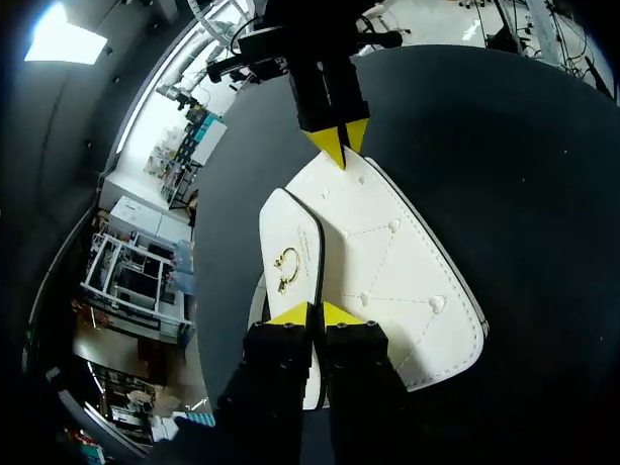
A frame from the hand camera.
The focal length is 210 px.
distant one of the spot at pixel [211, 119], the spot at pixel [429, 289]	The spot at pixel [211, 119].
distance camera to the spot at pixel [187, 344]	2.647 m.
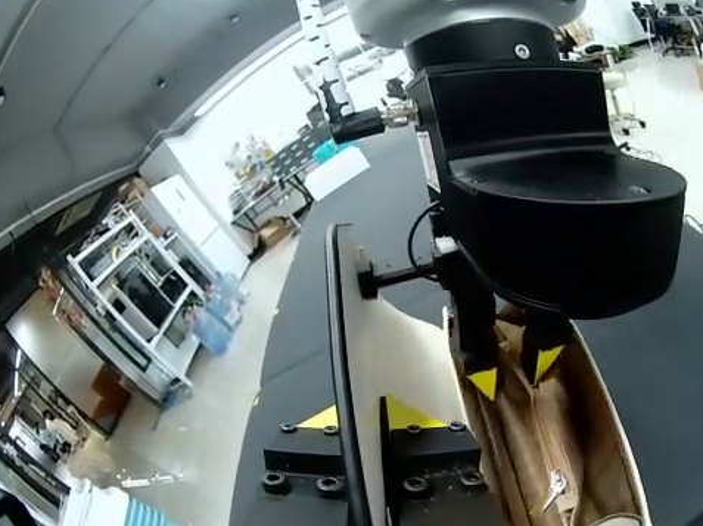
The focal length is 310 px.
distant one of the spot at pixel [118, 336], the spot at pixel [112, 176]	The spot at pixel [112, 176].
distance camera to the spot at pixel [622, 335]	0.204 m.
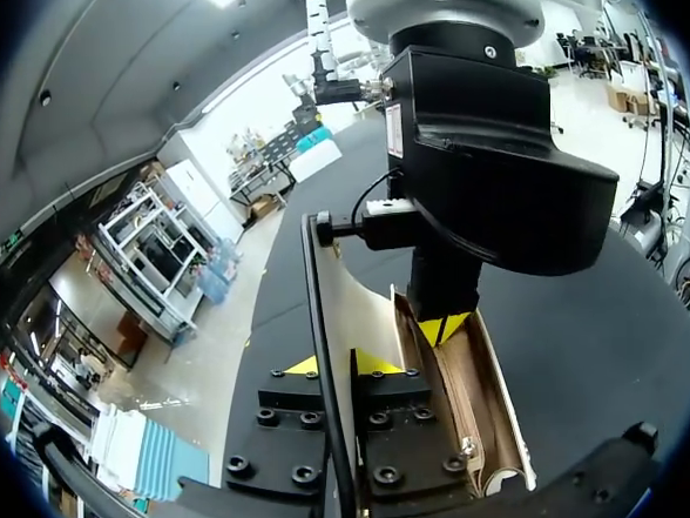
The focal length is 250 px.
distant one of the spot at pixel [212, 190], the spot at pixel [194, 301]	The spot at pixel [212, 190].
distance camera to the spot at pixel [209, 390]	1.739 m.
